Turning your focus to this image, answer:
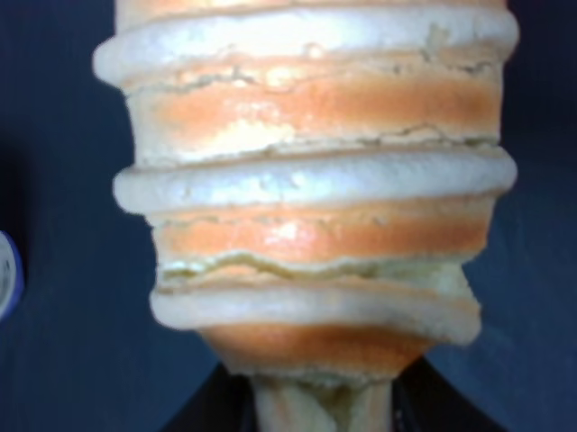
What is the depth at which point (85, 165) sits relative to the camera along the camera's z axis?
0.344m

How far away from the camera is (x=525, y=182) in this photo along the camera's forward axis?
0.267 meters

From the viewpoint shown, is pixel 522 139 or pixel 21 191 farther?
pixel 21 191

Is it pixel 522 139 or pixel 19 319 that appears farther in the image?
pixel 19 319

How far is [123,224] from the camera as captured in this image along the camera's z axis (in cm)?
33.1

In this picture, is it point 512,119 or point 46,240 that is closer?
point 512,119

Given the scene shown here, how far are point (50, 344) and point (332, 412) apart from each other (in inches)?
12.32

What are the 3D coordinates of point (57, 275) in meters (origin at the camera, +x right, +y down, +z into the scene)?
(-0.144, 0.040, 0.346)

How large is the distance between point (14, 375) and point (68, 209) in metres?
0.113

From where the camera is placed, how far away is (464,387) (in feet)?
0.865

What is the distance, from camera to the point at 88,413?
1.086 feet

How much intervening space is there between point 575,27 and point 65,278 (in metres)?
0.317

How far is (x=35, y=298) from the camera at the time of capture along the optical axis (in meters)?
0.352

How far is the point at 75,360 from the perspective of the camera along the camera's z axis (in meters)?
0.338

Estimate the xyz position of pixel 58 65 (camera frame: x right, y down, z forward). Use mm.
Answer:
(-148, -94, 356)

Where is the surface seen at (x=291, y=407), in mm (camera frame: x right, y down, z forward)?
(1, 28, 78)

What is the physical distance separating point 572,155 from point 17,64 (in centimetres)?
33.8

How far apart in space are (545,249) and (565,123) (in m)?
0.062

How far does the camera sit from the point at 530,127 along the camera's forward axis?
0.888ft

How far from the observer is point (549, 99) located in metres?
0.270
